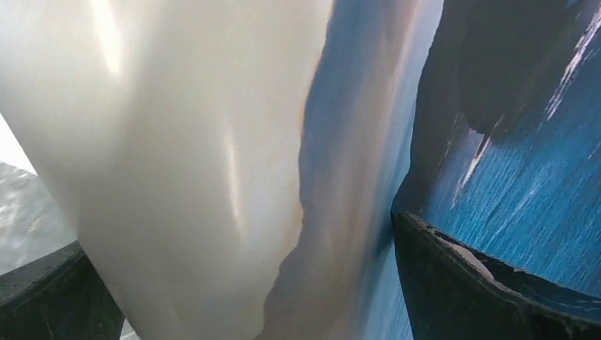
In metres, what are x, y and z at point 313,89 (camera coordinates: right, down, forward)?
(0.004, -0.025, 0.136)

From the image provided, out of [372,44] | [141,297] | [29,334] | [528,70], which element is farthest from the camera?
[528,70]

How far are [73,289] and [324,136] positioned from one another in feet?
0.270

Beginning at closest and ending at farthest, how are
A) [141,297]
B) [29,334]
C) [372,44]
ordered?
[29,334] → [141,297] → [372,44]

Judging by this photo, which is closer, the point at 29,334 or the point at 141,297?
the point at 29,334

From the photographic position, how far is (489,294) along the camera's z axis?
0.087 metres

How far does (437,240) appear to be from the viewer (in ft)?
0.390

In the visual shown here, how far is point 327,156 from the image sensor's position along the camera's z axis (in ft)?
0.461

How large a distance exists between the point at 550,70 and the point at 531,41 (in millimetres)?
18

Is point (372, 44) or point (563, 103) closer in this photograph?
point (372, 44)

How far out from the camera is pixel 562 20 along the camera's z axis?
0.192 m

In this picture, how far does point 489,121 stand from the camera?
19.7cm

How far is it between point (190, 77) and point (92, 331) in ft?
0.230

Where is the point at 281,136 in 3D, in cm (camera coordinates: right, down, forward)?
(-0.6, -1.0, 13.0)

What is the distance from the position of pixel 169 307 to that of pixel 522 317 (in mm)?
89

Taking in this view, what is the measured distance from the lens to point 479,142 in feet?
0.652

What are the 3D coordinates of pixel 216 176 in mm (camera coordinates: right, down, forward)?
(-23, 2, 120)

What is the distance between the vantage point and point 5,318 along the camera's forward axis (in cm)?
7.1

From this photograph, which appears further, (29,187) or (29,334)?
(29,187)

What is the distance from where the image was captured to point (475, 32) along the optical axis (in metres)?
0.182

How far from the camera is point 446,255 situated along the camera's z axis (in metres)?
0.109

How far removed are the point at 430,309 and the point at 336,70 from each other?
0.075m

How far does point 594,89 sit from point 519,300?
171 millimetres
